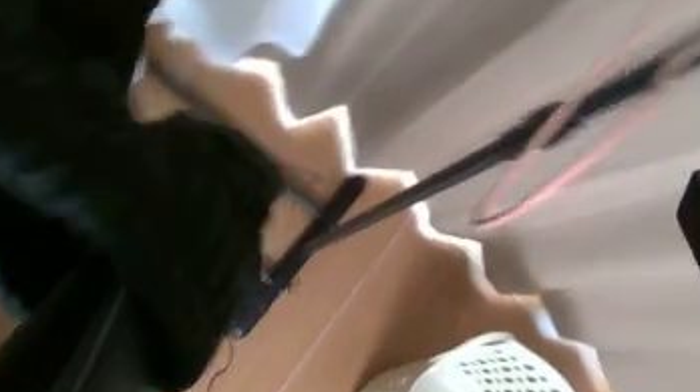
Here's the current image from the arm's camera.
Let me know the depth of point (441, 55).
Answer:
About 3.0 ft
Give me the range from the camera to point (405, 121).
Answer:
About 3.5 ft
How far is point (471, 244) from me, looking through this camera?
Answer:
About 4.4 ft
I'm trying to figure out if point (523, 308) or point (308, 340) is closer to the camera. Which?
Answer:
Point (308, 340)
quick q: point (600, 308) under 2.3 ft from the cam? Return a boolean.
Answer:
False
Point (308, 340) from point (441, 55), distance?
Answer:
About 2.0 ft
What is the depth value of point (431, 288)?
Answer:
About 4.5 ft
